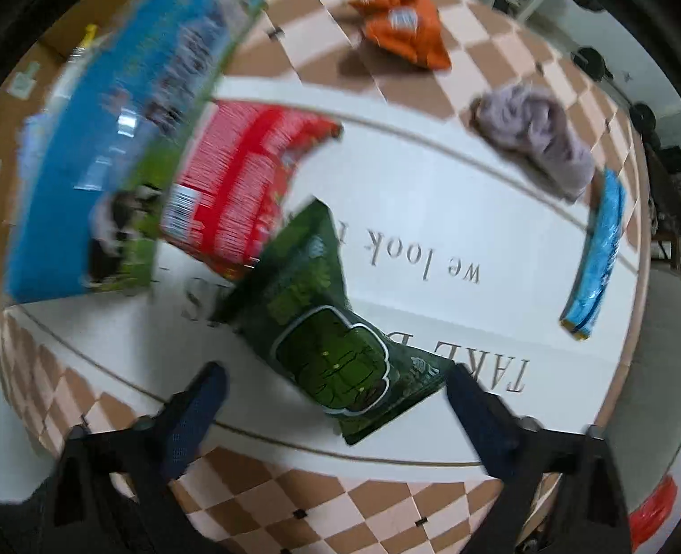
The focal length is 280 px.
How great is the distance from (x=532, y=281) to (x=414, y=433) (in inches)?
5.66

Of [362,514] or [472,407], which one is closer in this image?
[472,407]

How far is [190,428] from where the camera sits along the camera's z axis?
7.1 centimetres

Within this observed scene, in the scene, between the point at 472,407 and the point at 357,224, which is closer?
the point at 472,407

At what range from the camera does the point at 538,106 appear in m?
0.132

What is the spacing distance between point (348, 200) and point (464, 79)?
0.473ft

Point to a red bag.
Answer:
(234, 180)

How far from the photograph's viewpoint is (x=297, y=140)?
140 millimetres

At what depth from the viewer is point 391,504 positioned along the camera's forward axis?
0.176m

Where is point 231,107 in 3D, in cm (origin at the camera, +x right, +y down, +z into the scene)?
(-6.7, -10.6, 13.8)

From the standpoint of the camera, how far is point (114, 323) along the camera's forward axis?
15.8 centimetres

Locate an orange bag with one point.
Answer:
(404, 24)

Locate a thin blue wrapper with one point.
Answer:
(600,251)

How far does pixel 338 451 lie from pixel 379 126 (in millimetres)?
227

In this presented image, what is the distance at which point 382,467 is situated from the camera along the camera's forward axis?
0.173 meters

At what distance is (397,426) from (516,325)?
0.116 metres

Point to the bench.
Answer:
(660,363)

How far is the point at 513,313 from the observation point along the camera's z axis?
172mm

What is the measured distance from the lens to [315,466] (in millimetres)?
171

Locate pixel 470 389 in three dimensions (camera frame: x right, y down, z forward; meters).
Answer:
(0.047, 0.040, 0.085)

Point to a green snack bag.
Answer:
(328, 341)

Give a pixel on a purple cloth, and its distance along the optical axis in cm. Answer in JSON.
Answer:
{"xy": [534, 135], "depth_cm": 14.1}
